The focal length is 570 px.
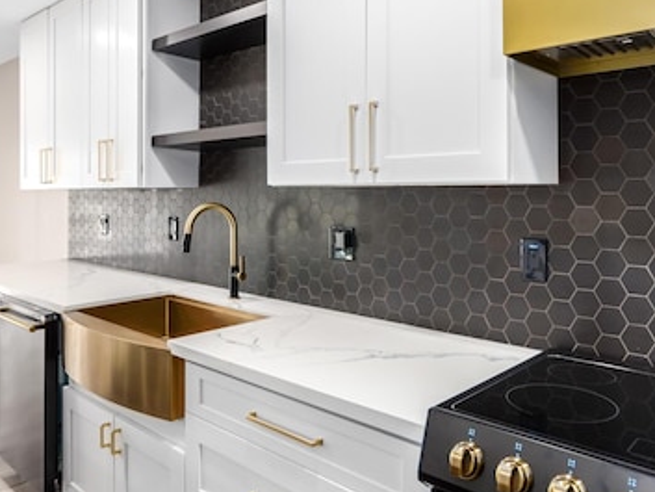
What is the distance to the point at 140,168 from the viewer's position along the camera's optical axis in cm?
256

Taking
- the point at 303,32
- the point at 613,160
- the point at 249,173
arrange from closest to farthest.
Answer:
the point at 613,160, the point at 303,32, the point at 249,173

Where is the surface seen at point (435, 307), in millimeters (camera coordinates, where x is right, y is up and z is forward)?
(342, -189, 1812)

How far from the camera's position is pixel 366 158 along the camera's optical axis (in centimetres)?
157

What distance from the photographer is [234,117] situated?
255 cm

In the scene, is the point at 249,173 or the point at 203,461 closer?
the point at 203,461

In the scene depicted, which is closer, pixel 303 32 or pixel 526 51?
pixel 526 51

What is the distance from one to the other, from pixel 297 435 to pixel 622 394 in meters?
0.72

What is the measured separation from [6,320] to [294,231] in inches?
51.1

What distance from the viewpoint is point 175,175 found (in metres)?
2.65

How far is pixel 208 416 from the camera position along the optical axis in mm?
1626

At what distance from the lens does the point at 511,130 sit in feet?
4.19

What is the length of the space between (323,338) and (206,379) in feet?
1.16

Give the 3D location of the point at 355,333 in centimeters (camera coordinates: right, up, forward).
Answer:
(9, -27, 182)

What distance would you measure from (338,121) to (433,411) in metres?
0.90

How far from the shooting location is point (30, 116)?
338cm

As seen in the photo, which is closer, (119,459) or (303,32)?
(303,32)

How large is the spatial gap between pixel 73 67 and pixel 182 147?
3.02ft

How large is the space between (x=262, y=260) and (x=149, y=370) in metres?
0.76

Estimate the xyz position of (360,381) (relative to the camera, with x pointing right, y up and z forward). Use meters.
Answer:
(0.08, -0.31, 1.36)

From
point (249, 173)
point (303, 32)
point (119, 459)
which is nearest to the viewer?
point (303, 32)

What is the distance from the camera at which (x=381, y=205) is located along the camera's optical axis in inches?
76.9

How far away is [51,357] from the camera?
232cm
